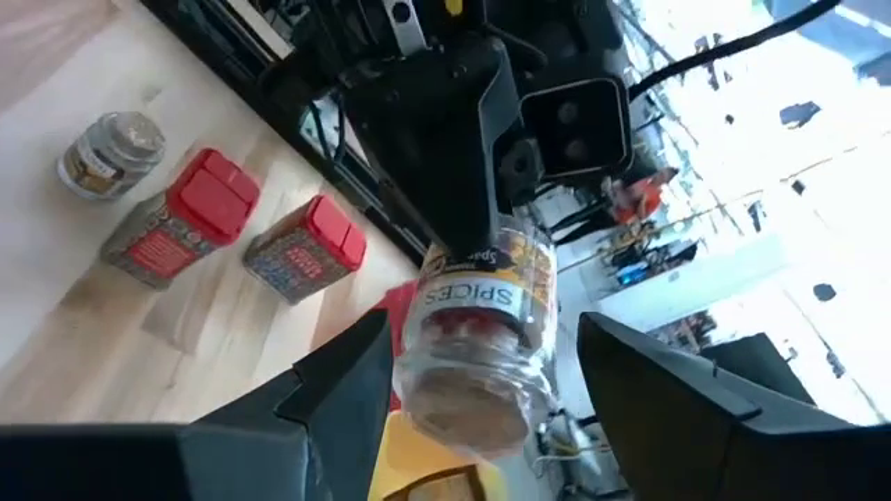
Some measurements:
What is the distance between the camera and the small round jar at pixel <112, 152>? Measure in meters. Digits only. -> 0.287
